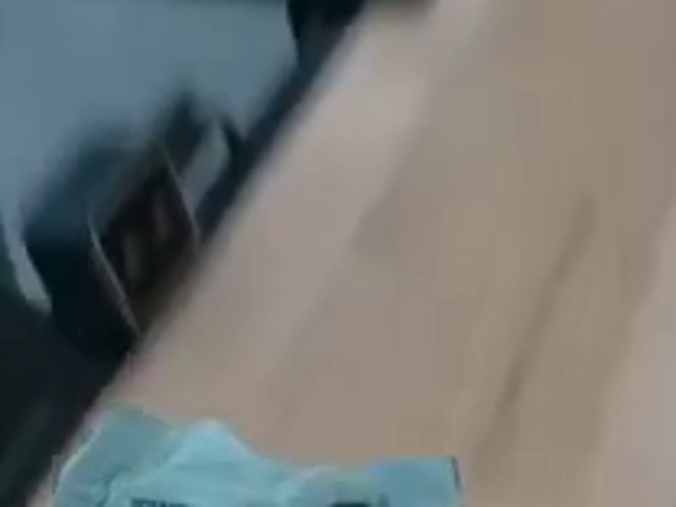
Input: Which of the spot at pixel (658, 199) and the spot at pixel (479, 492) is the camera farther from? Answer in a sentence.
Output: Comparing the spot at pixel (658, 199) with the spot at pixel (479, 492), the object at greater depth is the spot at pixel (658, 199).
Input: what is distance of the worktop at (612, 206) to the camera
Answer in a sentence.
Output: The estimated depth of the worktop at (612, 206) from the camera is 0.338 meters.
Input: Estimate the distance between the camera and the spot at pixel (534, 108). Answer in a sentence.
Output: The distance from the camera to the spot at pixel (534, 108) is 0.380 meters.
